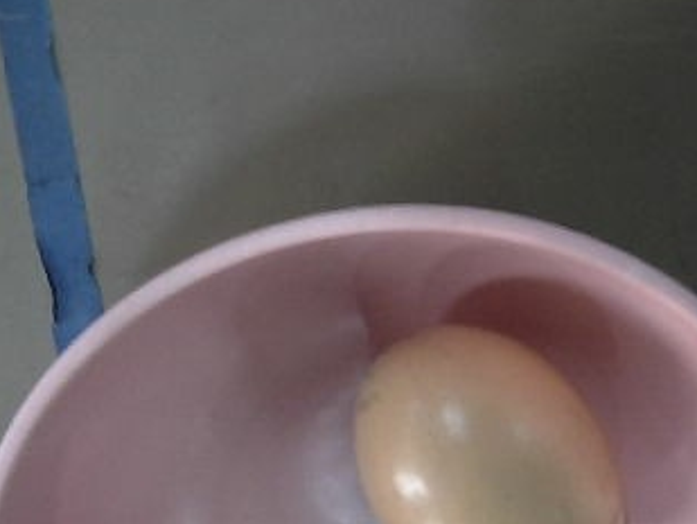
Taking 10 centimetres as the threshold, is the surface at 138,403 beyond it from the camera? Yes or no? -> yes
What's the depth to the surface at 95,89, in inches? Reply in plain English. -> In camera coordinates, the surface at 95,89 has a depth of 7.7 inches.
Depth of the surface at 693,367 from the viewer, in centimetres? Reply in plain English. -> Along the camera's viewing axis, the surface at 693,367 is 16.1 centimetres out.
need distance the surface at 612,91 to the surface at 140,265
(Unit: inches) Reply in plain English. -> As the crow flies, the surface at 612,91 to the surface at 140,265 is 3.7 inches.
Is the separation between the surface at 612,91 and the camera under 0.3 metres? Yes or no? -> yes
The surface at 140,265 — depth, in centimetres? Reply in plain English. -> The camera sees the surface at 140,265 at a depth of 20.2 centimetres.
